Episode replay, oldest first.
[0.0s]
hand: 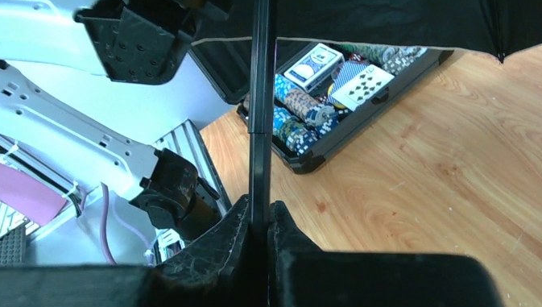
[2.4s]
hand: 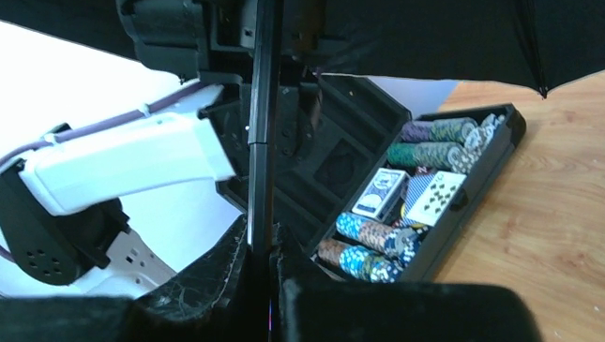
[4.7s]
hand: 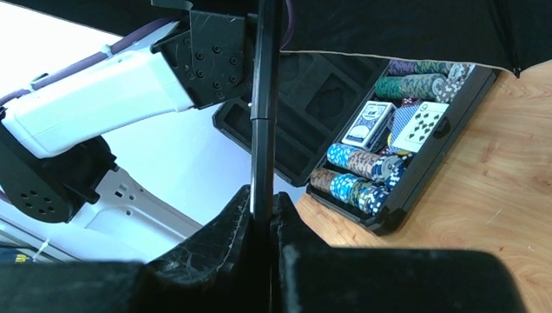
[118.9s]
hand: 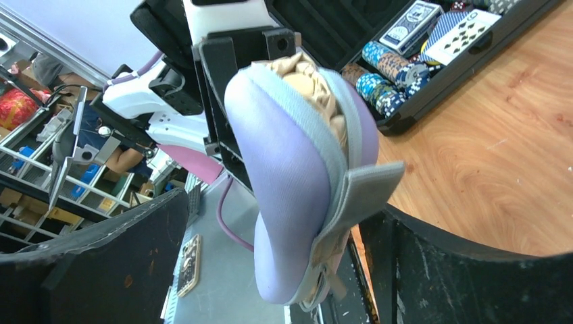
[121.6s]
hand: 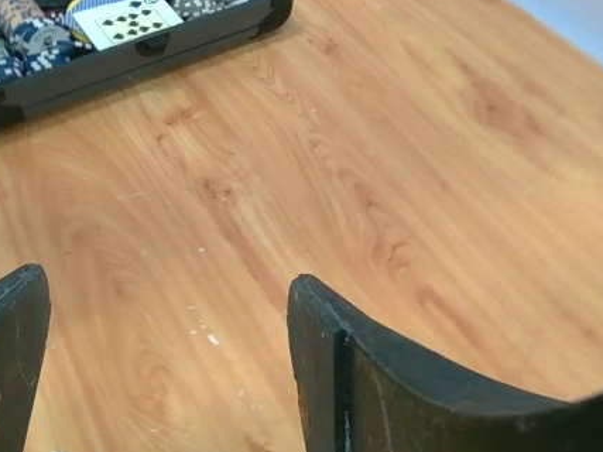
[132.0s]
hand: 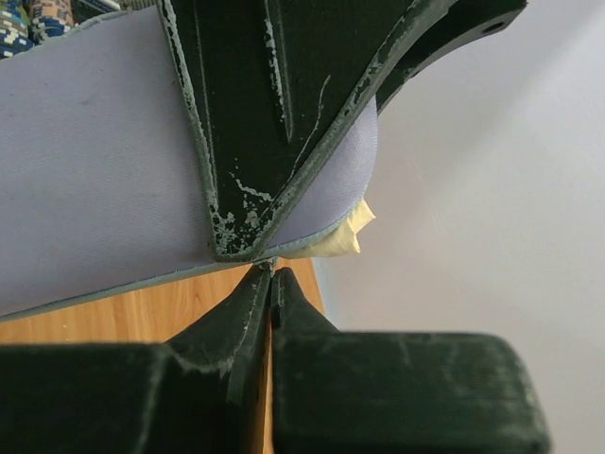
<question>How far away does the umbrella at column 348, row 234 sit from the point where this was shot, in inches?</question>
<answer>4.8</answer>
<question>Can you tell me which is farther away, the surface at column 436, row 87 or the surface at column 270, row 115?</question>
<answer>surface at column 436, row 87</answer>
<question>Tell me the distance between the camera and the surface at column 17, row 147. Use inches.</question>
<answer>4.0</answer>
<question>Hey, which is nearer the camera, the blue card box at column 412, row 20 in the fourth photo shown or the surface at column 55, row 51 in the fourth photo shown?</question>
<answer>blue card box at column 412, row 20 in the fourth photo shown</answer>
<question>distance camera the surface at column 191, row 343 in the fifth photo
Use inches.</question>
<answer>14.8</answer>
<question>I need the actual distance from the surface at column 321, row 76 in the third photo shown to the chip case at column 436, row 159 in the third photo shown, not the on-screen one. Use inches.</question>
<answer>10.7</answer>
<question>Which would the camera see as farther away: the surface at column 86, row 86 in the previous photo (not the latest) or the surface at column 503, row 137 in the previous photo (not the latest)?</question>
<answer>surface at column 503, row 137 in the previous photo (not the latest)</answer>
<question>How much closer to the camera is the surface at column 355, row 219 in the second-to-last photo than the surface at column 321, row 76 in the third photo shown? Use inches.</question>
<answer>8.7</answer>
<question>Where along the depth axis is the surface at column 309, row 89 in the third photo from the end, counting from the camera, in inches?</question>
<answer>4.8</answer>
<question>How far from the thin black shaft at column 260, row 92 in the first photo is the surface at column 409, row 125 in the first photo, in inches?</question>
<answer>17.5</answer>
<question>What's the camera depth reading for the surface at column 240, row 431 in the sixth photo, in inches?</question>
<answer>2.7</answer>
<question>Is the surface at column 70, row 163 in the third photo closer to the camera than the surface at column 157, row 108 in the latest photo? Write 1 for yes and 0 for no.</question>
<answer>0</answer>
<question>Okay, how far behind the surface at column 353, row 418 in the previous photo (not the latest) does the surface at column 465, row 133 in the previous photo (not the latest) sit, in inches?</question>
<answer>18.3</answer>
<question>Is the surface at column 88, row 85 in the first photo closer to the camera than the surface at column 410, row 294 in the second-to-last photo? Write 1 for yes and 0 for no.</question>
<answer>0</answer>
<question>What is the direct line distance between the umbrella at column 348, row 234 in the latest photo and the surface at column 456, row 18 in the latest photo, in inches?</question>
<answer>3.1</answer>
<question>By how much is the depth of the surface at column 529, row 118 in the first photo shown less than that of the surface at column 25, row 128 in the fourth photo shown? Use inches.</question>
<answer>126.9</answer>
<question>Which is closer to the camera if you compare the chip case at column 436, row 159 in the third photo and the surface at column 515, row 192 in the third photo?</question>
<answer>surface at column 515, row 192 in the third photo</answer>
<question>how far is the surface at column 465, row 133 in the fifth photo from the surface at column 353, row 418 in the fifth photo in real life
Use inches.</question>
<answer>19.5</answer>
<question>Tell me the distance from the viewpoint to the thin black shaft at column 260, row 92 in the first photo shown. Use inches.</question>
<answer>4.3</answer>
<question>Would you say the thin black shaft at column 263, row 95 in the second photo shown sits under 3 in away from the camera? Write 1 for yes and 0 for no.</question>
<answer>0</answer>
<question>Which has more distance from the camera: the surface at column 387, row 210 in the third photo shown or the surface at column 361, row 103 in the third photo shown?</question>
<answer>surface at column 361, row 103 in the third photo shown</answer>
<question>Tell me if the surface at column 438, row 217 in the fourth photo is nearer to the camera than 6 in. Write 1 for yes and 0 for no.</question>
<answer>0</answer>
